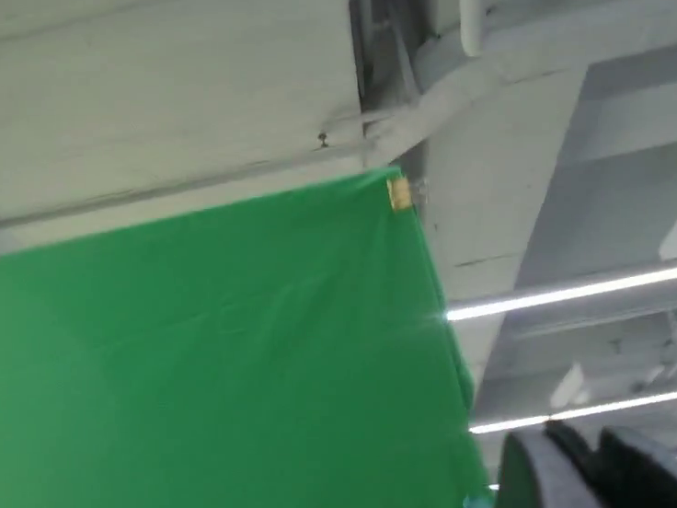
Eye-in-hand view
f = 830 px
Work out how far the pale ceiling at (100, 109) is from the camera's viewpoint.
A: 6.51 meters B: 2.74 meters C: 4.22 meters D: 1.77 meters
B
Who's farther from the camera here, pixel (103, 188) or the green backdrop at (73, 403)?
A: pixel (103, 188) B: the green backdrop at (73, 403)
A
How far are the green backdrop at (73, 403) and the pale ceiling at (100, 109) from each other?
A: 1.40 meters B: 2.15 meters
B
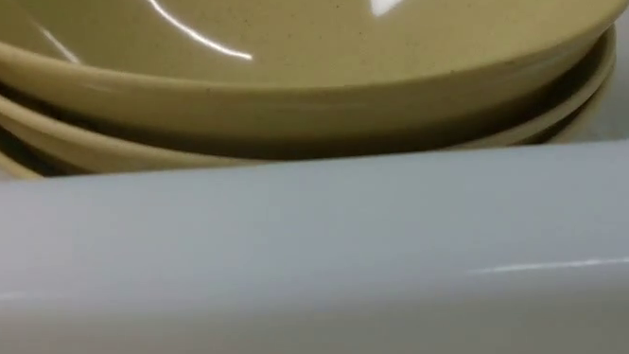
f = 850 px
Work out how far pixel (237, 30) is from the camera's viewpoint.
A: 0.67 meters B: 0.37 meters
B
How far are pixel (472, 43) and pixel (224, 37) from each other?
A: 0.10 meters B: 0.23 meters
A
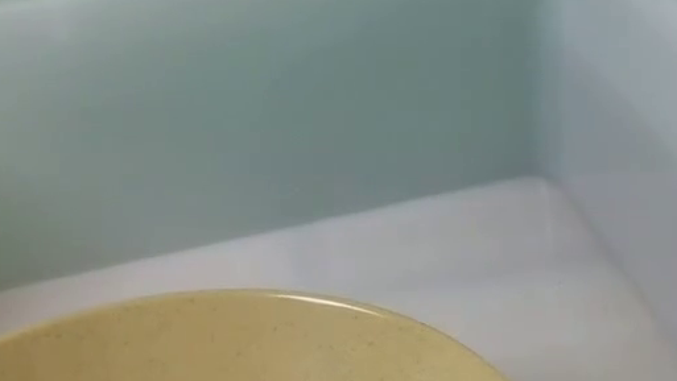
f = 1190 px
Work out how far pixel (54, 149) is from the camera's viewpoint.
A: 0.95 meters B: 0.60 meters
B
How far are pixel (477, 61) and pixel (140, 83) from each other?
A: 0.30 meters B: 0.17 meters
B
